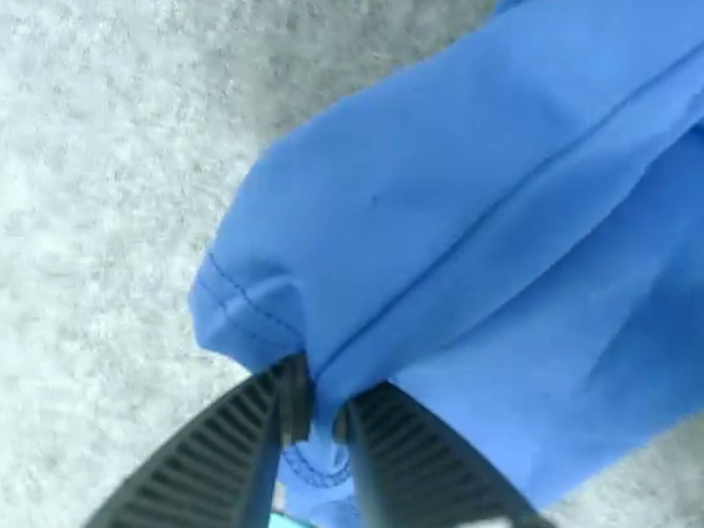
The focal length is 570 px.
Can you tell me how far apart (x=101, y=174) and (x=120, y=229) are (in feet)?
0.07

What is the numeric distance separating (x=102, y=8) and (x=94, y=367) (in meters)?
0.14

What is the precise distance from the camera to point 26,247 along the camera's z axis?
0.721 feet

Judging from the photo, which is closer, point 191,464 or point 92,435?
point 191,464

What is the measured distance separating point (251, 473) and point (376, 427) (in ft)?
0.09

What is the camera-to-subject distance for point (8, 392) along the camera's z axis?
0.798ft

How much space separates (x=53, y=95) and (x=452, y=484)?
0.19 meters

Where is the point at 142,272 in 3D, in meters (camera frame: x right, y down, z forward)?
(-0.081, 0.003, 0.219)

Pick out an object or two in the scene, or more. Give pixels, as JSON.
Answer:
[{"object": "blue shirt", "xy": [488, 224]}]

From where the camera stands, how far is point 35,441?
251mm

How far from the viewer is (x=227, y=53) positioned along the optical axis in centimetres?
19.0

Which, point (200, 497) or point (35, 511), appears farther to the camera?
point (35, 511)

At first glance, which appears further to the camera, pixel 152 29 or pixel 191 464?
pixel 152 29

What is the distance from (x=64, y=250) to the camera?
21.9 centimetres

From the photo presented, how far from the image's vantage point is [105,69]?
0.636 feet

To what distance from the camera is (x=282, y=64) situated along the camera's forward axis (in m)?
0.19

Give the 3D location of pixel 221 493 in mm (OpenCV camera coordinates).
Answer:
(-20, 36, 88)

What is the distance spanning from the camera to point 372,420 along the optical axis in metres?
0.11
